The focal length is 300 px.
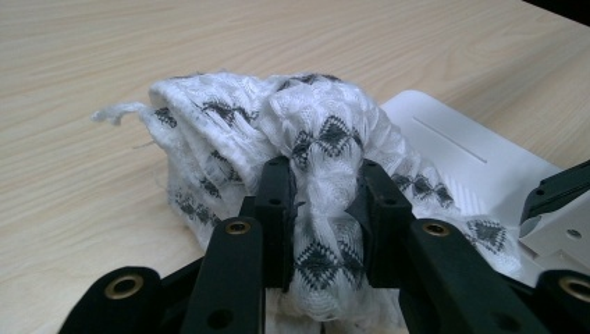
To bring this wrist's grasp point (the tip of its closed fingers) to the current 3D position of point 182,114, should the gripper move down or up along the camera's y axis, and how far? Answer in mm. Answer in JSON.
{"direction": "up", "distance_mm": 25}

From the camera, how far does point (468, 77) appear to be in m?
0.288

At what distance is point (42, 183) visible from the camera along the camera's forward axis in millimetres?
170

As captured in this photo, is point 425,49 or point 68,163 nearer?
point 68,163

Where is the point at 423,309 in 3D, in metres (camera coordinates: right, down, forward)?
(0.028, 0.031, 0.065)

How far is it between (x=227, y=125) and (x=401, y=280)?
6.9cm

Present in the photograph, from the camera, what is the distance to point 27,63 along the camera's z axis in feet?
0.780

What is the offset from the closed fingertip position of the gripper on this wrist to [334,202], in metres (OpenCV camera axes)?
(0.001, 0.002, -0.030)

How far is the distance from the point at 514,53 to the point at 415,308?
1.222 ft

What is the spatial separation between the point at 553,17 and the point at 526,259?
16.87 inches

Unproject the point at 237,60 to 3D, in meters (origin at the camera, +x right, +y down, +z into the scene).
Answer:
(-0.051, -0.095, 0.269)

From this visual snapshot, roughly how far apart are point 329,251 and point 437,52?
0.311m

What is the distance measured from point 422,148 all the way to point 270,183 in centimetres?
14.4

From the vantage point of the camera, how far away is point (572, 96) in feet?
0.930

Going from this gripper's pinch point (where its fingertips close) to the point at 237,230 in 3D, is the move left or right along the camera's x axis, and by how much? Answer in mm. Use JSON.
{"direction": "left", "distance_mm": 23}

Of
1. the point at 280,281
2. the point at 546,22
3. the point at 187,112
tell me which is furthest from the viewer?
the point at 546,22

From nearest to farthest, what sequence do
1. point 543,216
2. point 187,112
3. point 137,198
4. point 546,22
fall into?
point 187,112, point 543,216, point 137,198, point 546,22

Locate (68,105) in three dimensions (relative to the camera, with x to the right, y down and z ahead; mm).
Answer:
(-160, -44, 212)

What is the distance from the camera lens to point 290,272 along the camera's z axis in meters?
0.080

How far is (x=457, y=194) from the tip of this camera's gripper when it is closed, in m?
0.102

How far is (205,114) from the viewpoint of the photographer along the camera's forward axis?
9.8 cm

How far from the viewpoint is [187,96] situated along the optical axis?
98mm

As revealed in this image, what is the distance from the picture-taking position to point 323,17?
1.125 ft

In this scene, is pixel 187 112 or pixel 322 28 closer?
pixel 187 112

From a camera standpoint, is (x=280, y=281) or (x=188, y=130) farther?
(x=188, y=130)

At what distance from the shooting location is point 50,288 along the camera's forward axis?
0.444 feet
